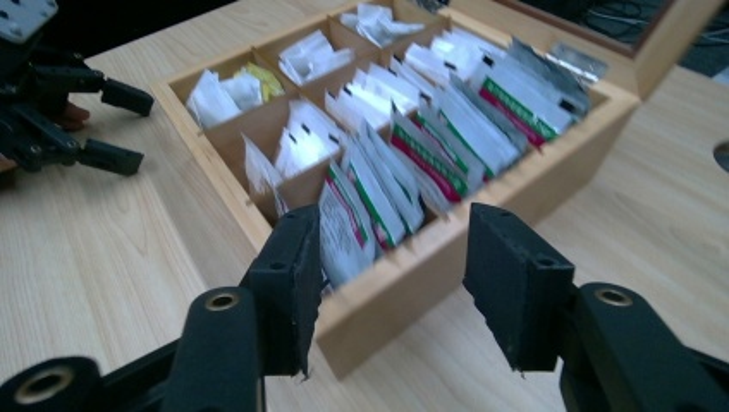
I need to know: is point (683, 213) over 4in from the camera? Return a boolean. true
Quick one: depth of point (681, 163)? 0.282m
